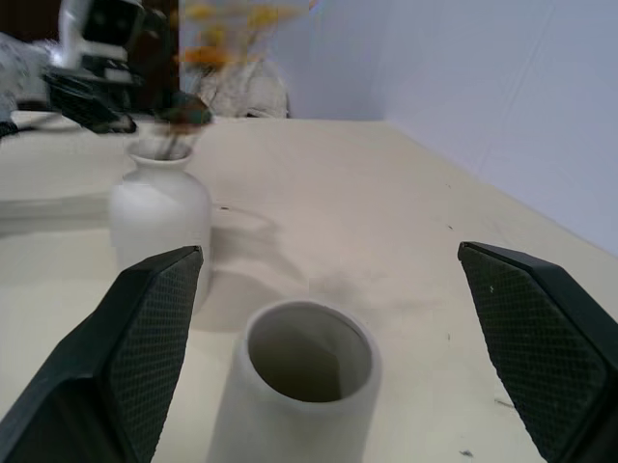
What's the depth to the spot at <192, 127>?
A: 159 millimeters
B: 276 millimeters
B
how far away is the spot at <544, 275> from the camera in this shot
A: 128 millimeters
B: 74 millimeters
B
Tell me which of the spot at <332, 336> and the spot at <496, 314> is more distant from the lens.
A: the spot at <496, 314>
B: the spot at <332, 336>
B
